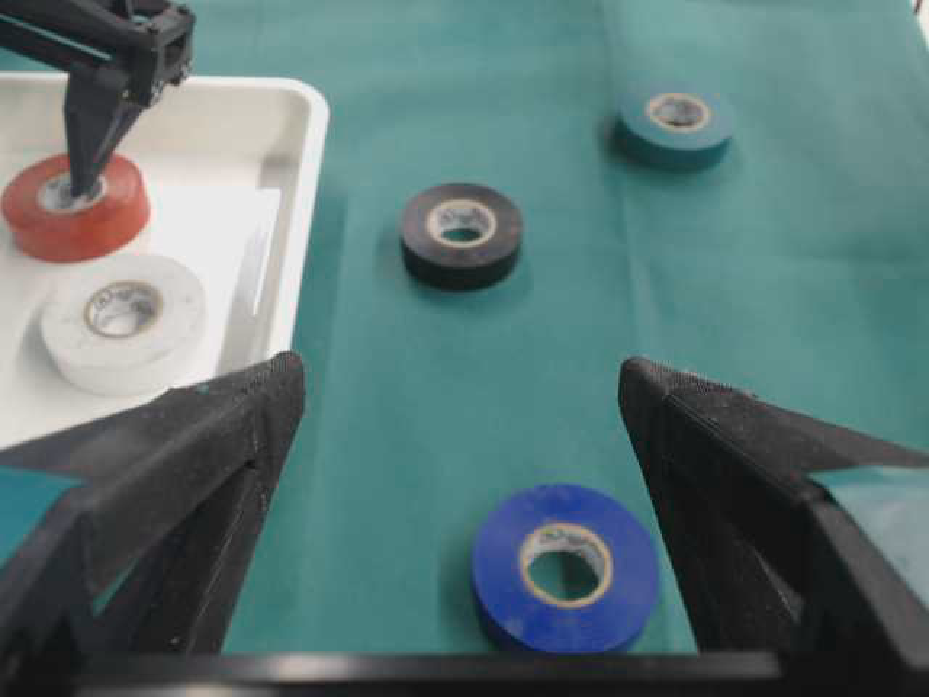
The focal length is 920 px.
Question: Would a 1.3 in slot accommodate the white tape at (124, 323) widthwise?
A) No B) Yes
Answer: A) No

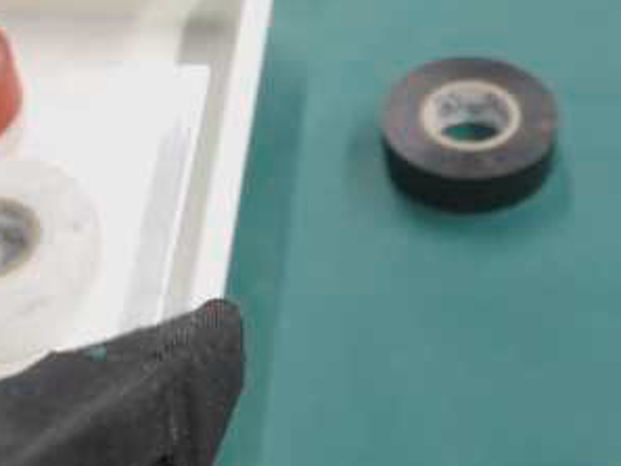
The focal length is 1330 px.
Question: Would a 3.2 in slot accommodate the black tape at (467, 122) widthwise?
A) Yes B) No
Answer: A) Yes

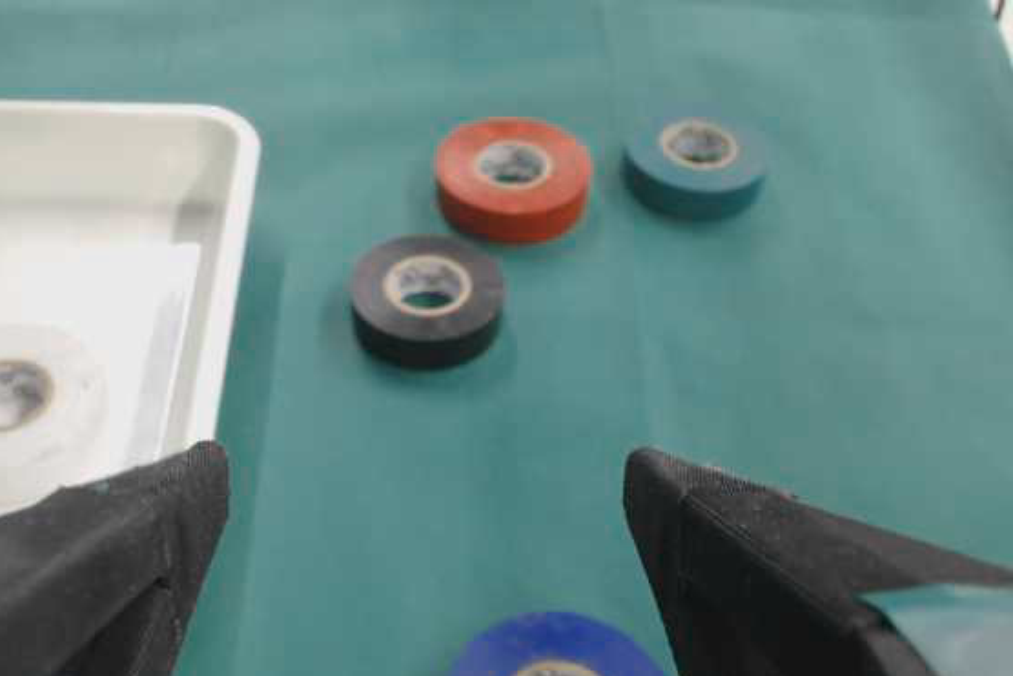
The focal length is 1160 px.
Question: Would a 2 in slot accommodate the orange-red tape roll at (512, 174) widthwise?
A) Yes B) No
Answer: B) No

